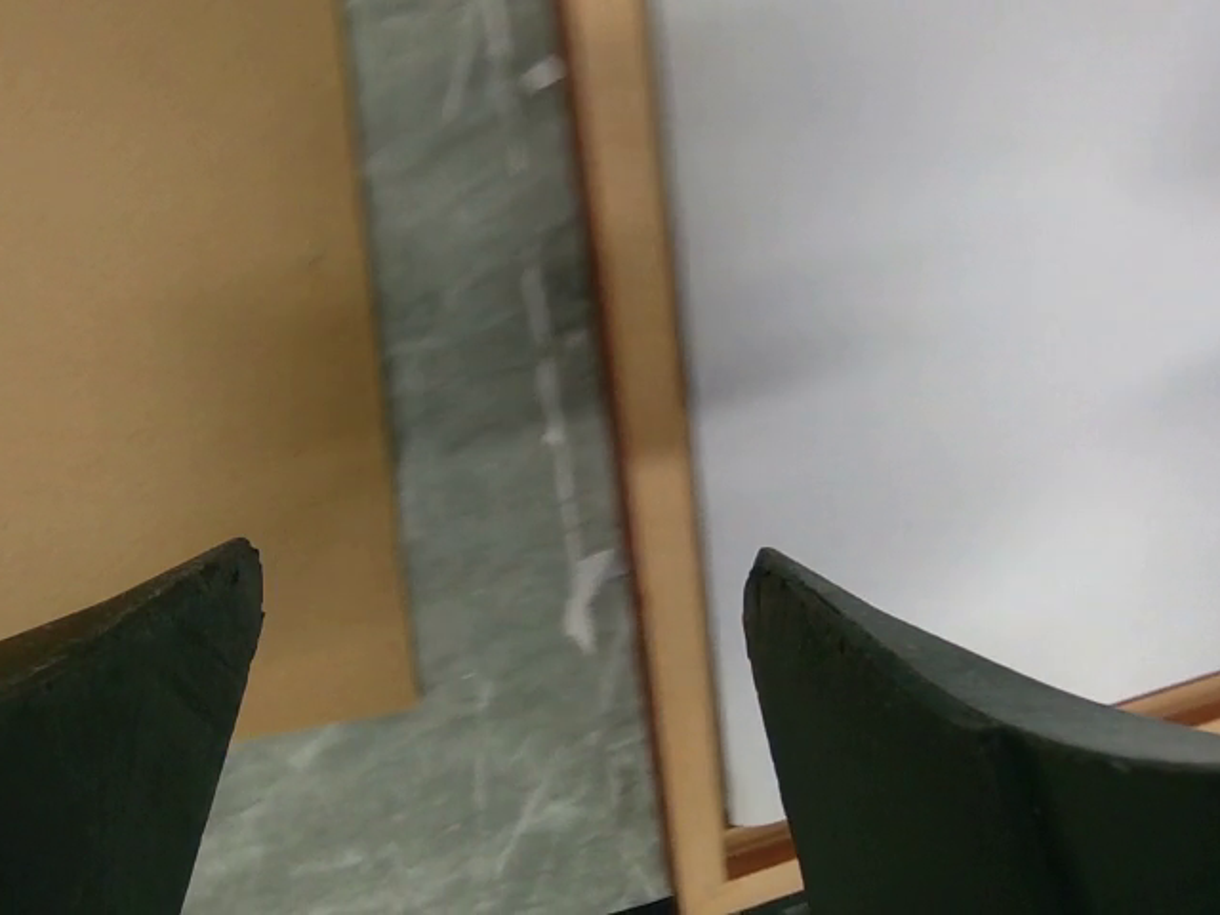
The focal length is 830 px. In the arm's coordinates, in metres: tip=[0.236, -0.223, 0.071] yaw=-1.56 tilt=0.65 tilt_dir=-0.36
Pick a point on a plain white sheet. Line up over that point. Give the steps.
Plain white sheet: at (1011, 191)
Spot straight below the gripper: (446, 461)
Error right in the image ≈ 0.153 m
Error up in the image ≈ 0.067 m
Image right, in the arm's axes = (cos(yaw), sin(yaw)) = (cos(-1.56), sin(-1.56)) = (0.011, -1.000)
Image up, in the arm's axes = (-sin(yaw), cos(yaw)) = (1.000, 0.011)
Move = error right * image right + error up * image up = 0.153 * (0.011, -1.000) + 0.067 * (1.000, 0.011) = (0.069, -0.152) m
Target = tip + move = (0.236, -0.223) + (0.069, -0.152) = (0.305, -0.375) m
Distance to move = sqrt(0.069^2 + (-0.152)^2) = 0.167 m
Lined up to begin with (within 0.02 m)? 0.167 >= 0.02, so no
